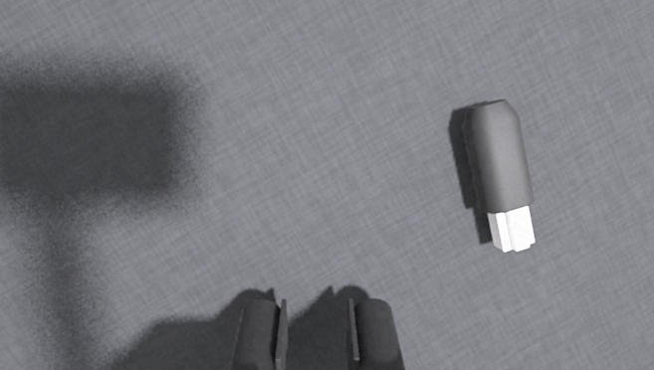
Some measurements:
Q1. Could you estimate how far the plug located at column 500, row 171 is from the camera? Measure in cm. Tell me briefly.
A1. Somewhere near 13.1 cm.

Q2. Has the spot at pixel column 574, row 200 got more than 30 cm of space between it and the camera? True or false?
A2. false

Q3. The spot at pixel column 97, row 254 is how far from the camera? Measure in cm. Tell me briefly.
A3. Somewhere near 13.4 cm.

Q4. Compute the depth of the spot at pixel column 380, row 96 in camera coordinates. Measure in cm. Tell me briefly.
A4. The depth is 13.6 cm.

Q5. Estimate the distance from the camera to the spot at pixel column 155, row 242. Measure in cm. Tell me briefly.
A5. It's about 13.6 cm away.

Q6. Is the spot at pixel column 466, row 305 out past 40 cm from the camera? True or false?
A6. false

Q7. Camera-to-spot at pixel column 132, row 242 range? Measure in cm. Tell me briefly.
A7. Around 13.5 cm.

